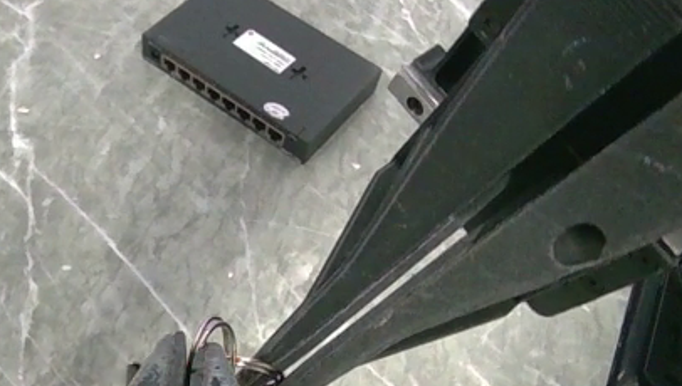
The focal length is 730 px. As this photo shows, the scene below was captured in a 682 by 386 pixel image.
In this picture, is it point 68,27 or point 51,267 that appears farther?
point 68,27

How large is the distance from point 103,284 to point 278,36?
245 millimetres

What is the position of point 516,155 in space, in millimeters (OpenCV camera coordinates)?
(32, -7, 144)

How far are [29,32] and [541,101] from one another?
0.522 metres

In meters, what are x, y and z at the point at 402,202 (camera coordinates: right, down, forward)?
(0.012, 0.002, 0.153)

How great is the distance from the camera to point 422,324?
0.155m

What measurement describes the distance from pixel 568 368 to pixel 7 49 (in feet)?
1.548

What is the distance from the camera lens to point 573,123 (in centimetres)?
14.4

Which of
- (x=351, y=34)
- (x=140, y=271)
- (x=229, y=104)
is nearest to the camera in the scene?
(x=140, y=271)

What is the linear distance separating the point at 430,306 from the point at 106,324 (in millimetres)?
335

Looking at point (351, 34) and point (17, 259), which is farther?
point (351, 34)

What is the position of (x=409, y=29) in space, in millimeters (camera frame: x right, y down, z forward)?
(55, -138, 652)

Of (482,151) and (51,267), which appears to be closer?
(482,151)

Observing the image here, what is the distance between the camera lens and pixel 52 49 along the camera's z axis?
559 millimetres

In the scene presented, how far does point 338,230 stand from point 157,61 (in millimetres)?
198

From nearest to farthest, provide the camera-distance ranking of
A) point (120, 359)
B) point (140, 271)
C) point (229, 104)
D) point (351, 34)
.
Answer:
point (120, 359) → point (140, 271) → point (229, 104) → point (351, 34)

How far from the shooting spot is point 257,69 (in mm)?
557

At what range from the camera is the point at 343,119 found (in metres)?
0.570

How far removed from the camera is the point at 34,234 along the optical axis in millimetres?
463

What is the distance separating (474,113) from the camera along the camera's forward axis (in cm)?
14.5

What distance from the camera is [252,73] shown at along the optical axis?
1.814 feet

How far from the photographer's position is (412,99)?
0.206 metres
